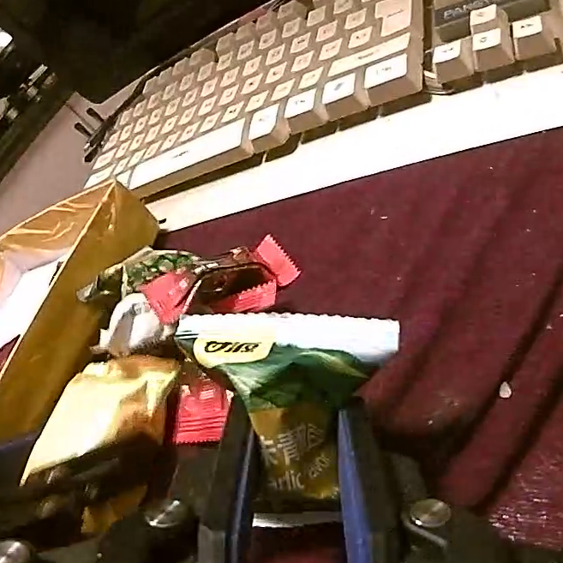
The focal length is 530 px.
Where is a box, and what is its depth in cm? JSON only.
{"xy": [24, 286], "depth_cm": 41.6}
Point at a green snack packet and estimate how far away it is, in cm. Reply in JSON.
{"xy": [295, 368], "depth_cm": 11.2}
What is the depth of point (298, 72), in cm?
26.9
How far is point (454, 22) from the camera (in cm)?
21.6
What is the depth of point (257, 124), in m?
0.265
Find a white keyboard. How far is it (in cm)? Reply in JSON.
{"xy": [462, 11], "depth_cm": 21.5}
